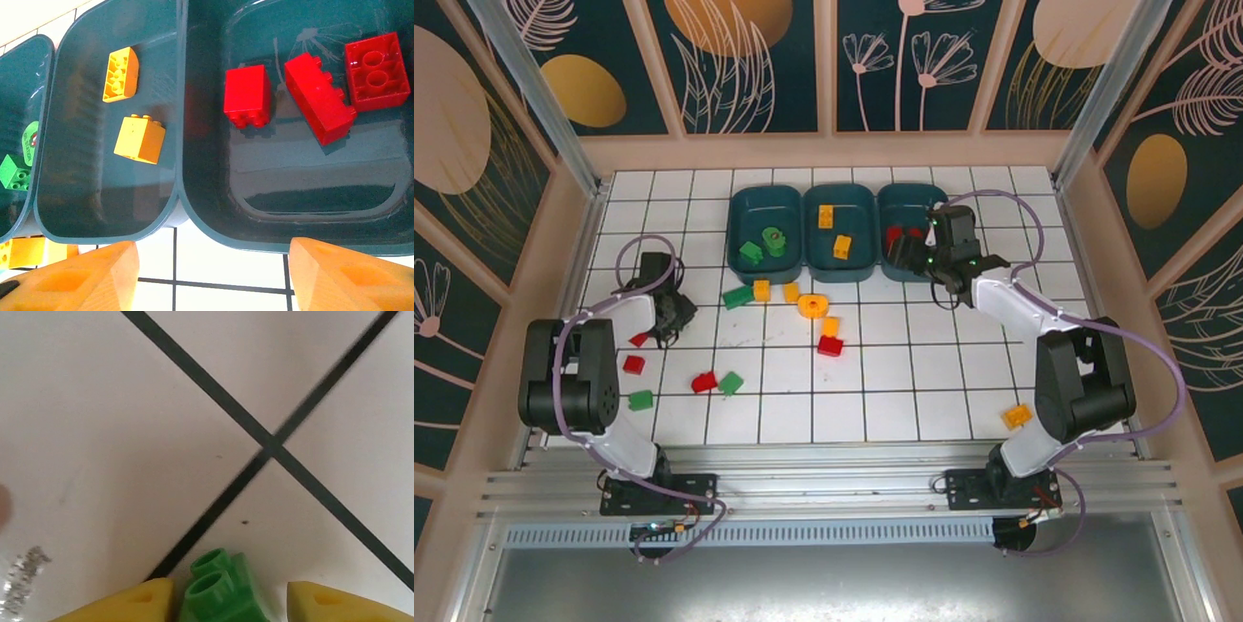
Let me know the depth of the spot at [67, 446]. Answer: 0.090 m.
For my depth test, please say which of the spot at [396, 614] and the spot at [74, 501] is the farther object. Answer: The spot at [74, 501].
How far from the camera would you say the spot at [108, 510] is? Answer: 0.093 m.
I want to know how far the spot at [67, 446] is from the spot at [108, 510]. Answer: 0.018 m.
